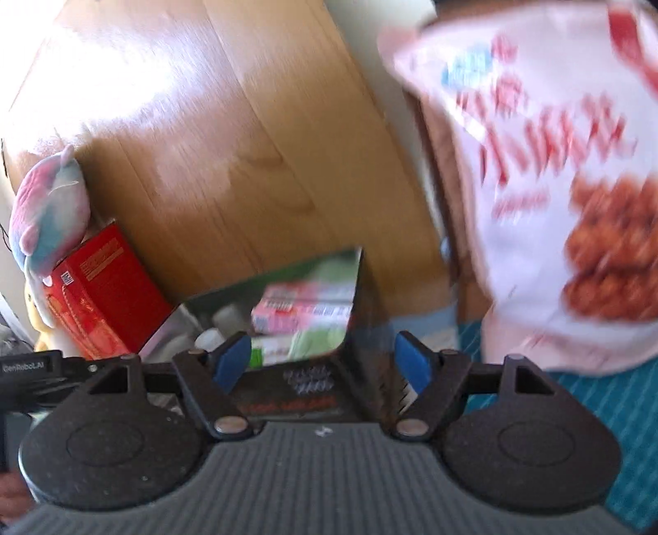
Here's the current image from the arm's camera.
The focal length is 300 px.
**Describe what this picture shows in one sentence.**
A dark gripper with blue parts is in front of a wooden surface holding a large pink snack bag, an open dark box with small packets inside, a red box and a pastel plush toy.

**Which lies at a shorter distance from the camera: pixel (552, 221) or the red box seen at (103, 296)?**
pixel (552, 221)

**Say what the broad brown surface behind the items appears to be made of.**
It appears to be made of smooth, glossy wood.

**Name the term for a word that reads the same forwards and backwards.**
A palindrome

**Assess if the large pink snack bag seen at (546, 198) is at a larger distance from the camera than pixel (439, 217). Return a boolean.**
false

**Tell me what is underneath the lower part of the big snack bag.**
There is a blue, textured surface under it.

